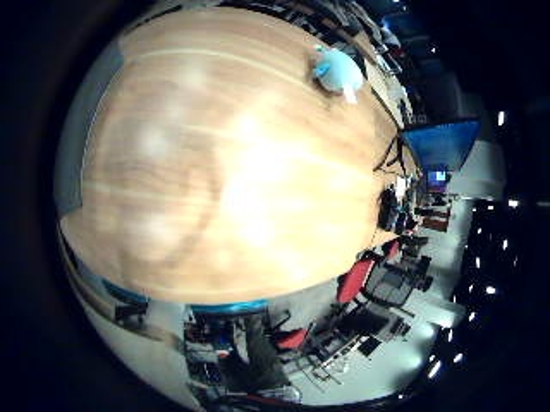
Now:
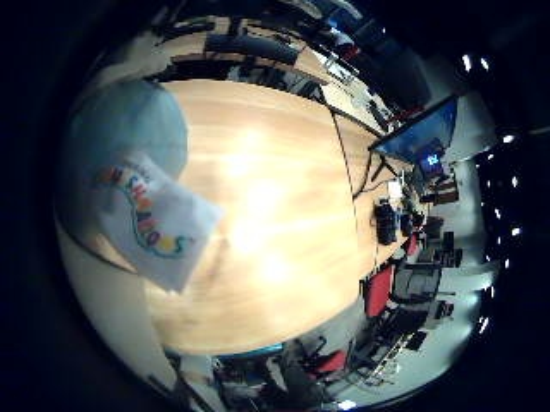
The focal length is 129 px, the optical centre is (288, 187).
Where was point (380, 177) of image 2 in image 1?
[394, 167]
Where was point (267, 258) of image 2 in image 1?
[296, 184]
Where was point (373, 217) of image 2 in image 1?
[381, 197]
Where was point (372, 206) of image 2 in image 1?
[381, 188]
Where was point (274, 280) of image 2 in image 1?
[295, 212]
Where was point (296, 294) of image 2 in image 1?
[309, 238]
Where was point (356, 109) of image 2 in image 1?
[389, 99]
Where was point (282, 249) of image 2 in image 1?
[312, 181]
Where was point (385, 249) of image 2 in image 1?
[381, 235]
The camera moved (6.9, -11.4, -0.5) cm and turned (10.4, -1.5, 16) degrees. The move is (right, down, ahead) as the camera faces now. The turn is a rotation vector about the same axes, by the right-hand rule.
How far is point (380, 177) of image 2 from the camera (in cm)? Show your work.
In image 1: (394, 167)
Lens distortion: too large to triangulate
Depth ≈ 62.6 cm
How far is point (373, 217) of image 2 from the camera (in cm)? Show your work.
In image 1: (381, 197)
Lens distortion: too large to triangulate
Depth ≈ 51.5 cm
